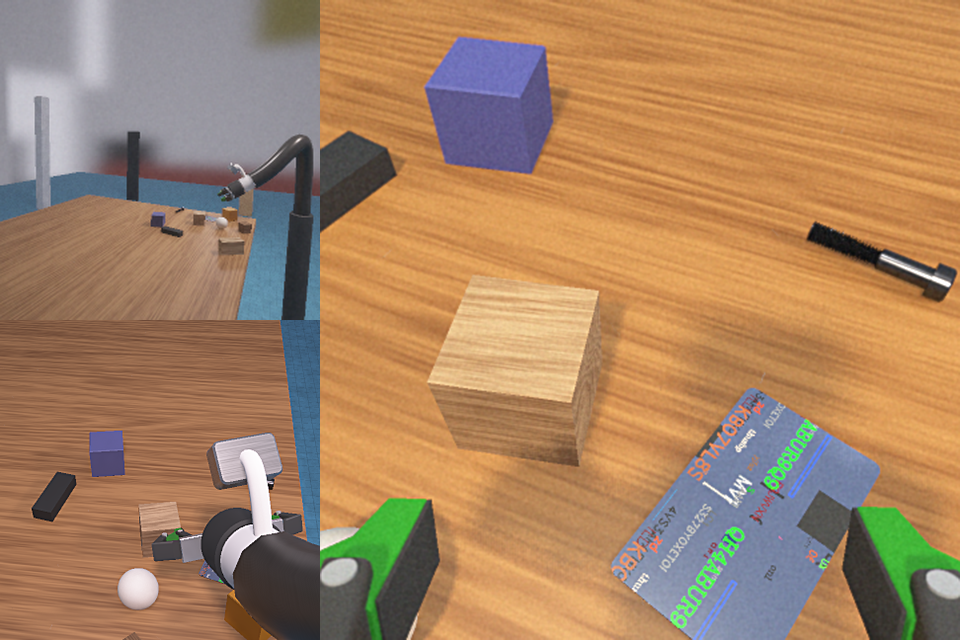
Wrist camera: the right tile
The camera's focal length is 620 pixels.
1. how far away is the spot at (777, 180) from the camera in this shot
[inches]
Roughly 12.3 inches
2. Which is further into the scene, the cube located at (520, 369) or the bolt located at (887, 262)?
The bolt
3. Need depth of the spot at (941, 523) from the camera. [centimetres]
Roughly 20.7 centimetres
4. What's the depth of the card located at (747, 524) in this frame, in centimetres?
Roughly 20.4 centimetres
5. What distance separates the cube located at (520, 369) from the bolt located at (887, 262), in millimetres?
Roughly 165 millimetres
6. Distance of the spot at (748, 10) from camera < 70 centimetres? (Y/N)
Y
